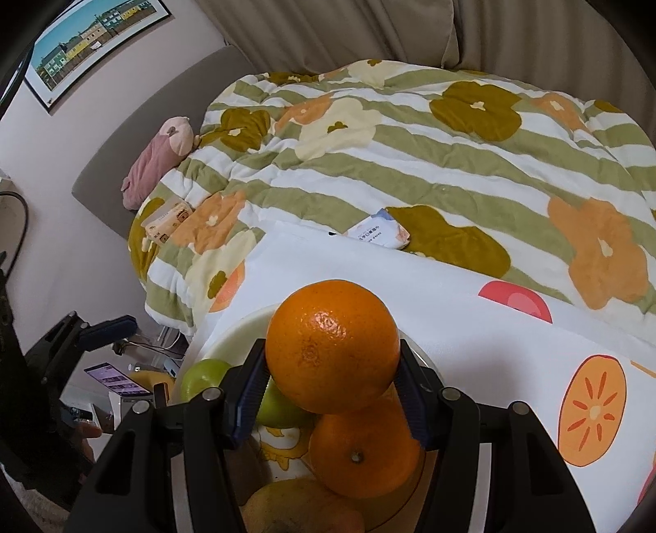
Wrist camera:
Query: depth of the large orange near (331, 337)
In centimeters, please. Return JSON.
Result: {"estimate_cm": 8.8}
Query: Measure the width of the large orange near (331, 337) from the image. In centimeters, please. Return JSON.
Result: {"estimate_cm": 5.4}
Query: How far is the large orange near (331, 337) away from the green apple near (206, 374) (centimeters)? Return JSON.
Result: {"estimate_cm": 10.6}
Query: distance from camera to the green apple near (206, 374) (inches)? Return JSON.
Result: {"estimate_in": 5.6}
